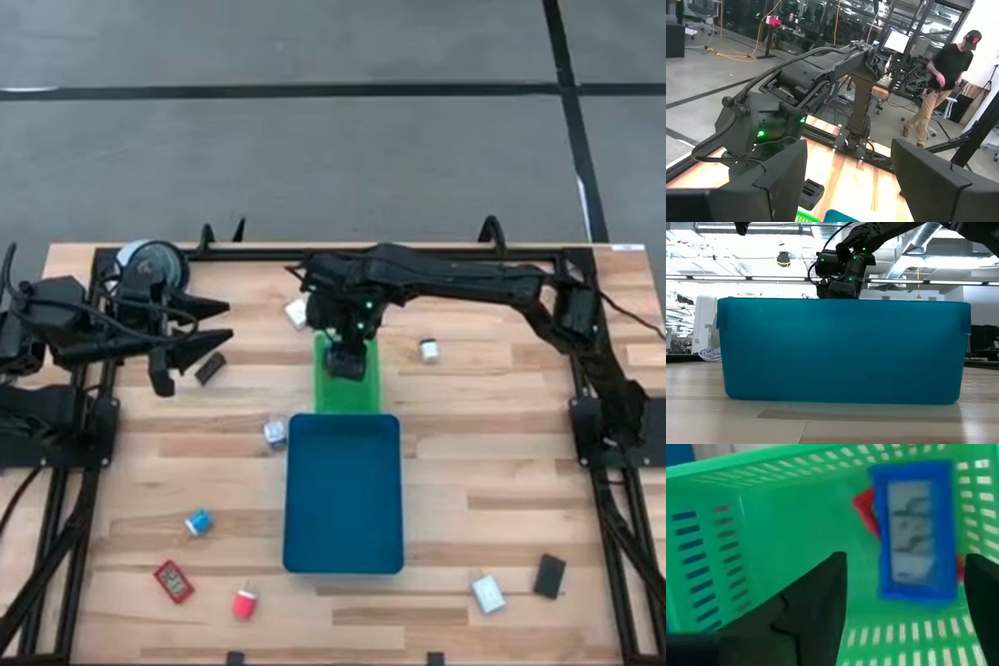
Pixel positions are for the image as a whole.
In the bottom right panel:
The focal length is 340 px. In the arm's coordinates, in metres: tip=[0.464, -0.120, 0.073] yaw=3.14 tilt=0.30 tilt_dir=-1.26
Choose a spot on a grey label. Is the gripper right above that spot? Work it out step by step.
Grey label: at (911, 533)
Going straight down, the gripper lands at: (909, 542)
Error right in the image ≈ 0.001 m
Error up in the image ≈ 0.004 m
Image right, in the arm's axes = (cos(yaw), sin(yaw)) = (cos(3.14), sin(3.14)) = (-1.000, 0.002)
Image up, in the arm's axes = (-sin(yaw), cos(yaw)) = (-0.002, -1.000)
Move = error right × image right + error up × image up = 0.001 × (-1.000, 0.002) + 0.004 × (-0.002, -1.000) = (-0.001, -0.004) m
Goal = tip + move = (0.464, -0.120) + (-0.001, -0.004) = (0.463, -0.124) m
Length of the move = √((-0.001)² + (-0.004)²) = 0.004 m
Lined up (within 0.02 m)? 0.004 < 0.02, so yes
